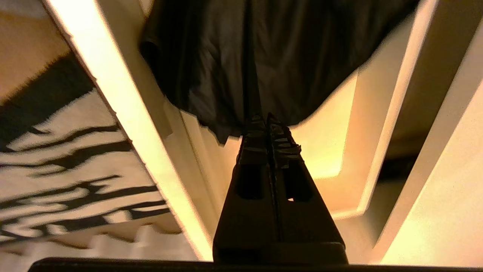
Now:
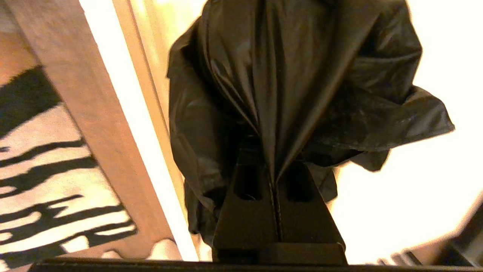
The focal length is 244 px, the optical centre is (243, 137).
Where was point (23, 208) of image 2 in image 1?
[69, 184]
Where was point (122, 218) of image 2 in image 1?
[156, 198]
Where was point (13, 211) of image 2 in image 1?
[61, 186]
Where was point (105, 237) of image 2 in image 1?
[144, 212]
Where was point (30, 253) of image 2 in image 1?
[81, 222]
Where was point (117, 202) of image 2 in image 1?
[151, 183]
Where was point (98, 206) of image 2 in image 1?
[135, 186]
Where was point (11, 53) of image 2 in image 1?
[44, 40]
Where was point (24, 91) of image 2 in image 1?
[60, 78]
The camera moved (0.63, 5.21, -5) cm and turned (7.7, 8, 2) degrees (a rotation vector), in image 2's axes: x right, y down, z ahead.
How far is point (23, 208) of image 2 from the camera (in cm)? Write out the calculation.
In image 1: (69, 184)
Lens distortion: small
Without the rotation = (69, 184) rotated by (-7.7, -8, -2) degrees = (5, 235)
Shift in y = 235 − 208 = 27 px
Pixels from centre = 235 − 137 = 98 px
Depth = (focal length × move down − pixels from centre × move ahead) ÷ shift = (244 × 5.21 − 98 × (-5)) ÷ 27 = (1271.24 − (-490)) ÷ 27 = 1761.24 ÷ 27 = 65.2 cm
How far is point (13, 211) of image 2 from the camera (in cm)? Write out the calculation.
In image 1: (61, 186)
Lens distortion: small
Without the rotation = (61, 186) rotated by (-7.7, -8, -2) degrees = (-6, 239)
Shift in y = 239 − 211 = 28 px
Pixels from centre = 239 − 137 = 102 px
Depth = (focal length × move down − pixels from centre × move ahead) ÷ shift = (244 × 5.21 − 102 × (-5)) ÷ 28 = (1271.24 − (-510)) ÷ 28 = 1781.24 ÷ 28 = 63.6 cm
